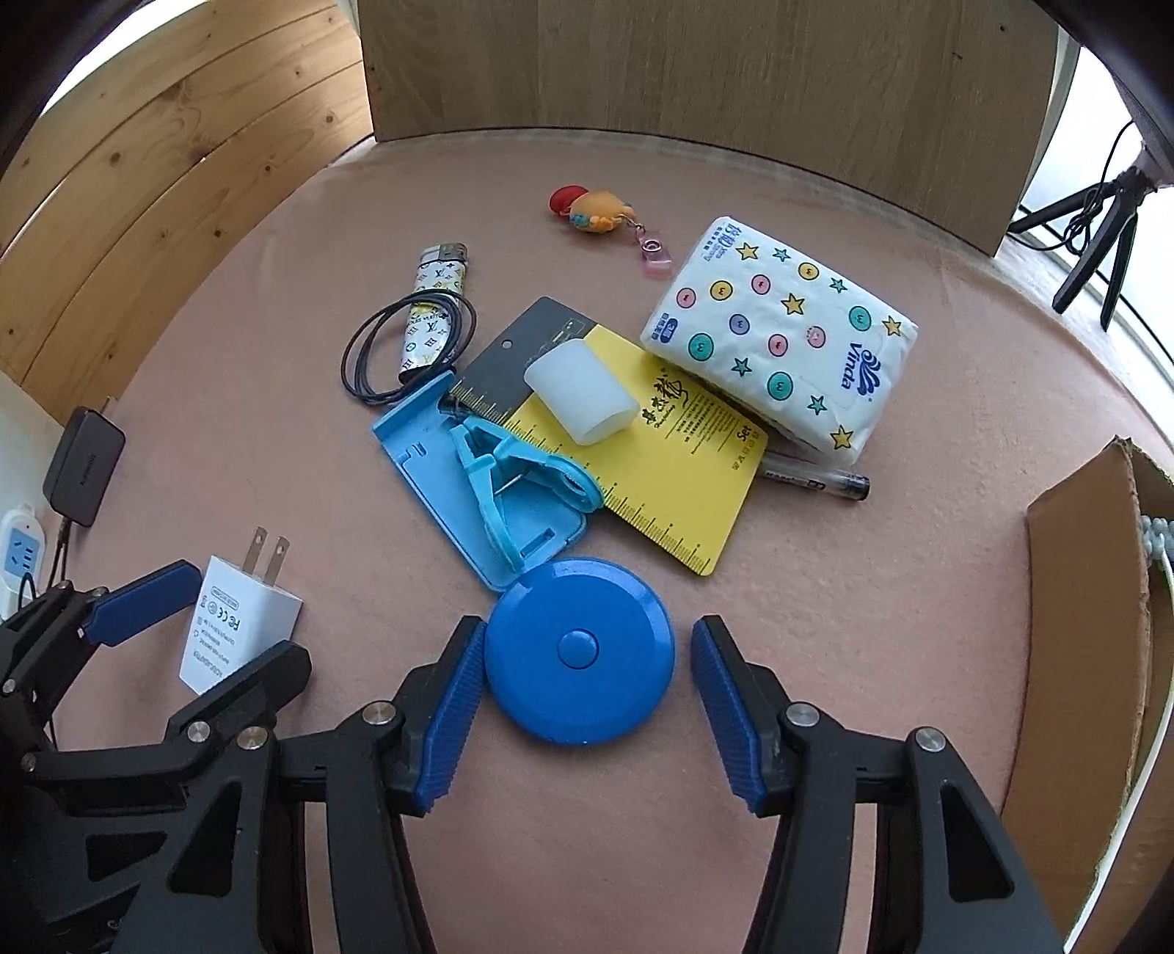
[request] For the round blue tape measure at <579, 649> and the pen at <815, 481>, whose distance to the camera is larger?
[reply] the pen
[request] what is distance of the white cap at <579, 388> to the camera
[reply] roughly 12.4 centimetres
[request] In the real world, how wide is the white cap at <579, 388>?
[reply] roughly 2.1 centimetres
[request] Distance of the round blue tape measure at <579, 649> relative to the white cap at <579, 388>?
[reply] roughly 7.0 centimetres
